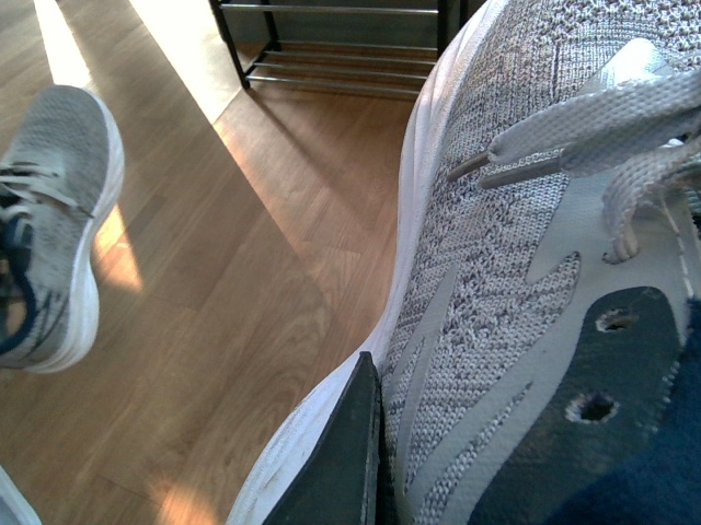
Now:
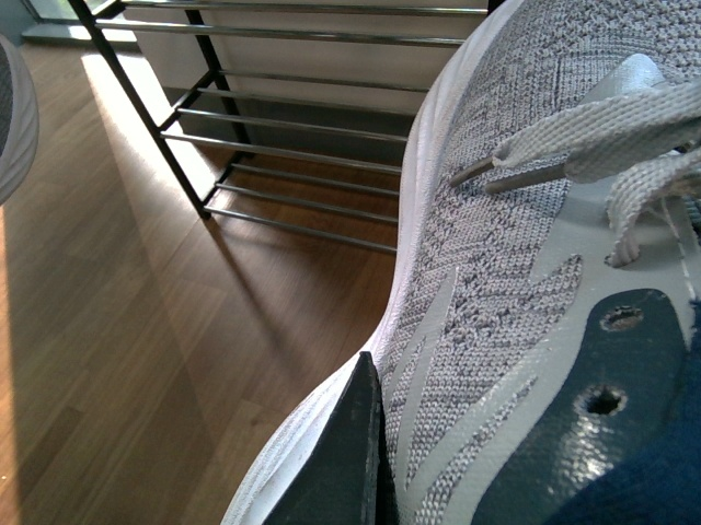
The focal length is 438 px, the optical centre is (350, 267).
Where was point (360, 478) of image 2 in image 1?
on the gripper
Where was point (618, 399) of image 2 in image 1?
on the gripper
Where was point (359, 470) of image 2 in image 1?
on the gripper
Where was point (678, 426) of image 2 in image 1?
on the gripper
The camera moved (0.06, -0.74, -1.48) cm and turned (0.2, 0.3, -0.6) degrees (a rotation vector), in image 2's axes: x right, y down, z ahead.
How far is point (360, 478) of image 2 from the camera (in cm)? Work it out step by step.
Same point in image 1: it moves with the camera, so can't triangulate
Depth by eye ≈ 6.2 cm
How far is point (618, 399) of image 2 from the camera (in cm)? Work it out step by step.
Same point in image 1: it moves with the camera, so can't triangulate
Depth by eye ≈ 5.5 cm
